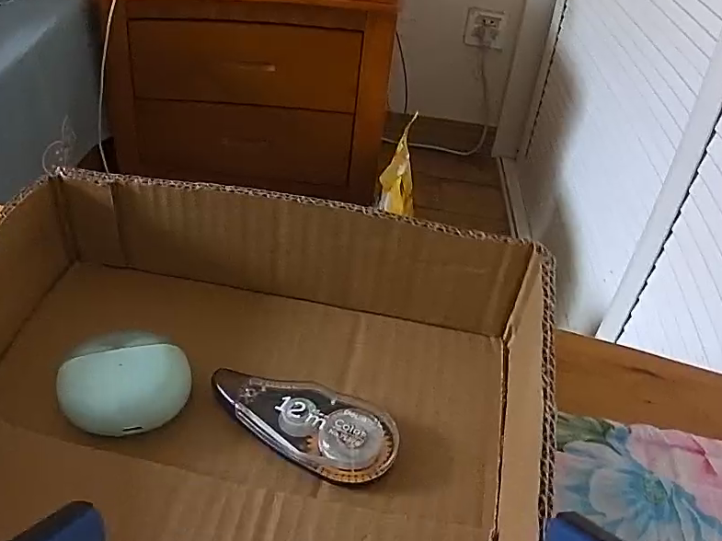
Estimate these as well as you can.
If the mint green oval case near (123, 382) were shoved to the left across the picture, would it head toward the middle or the edge?
Answer: the edge
If the camera pans right, will the mint green oval case near (123, 382) drift toward the middle of the frame?
Answer: no
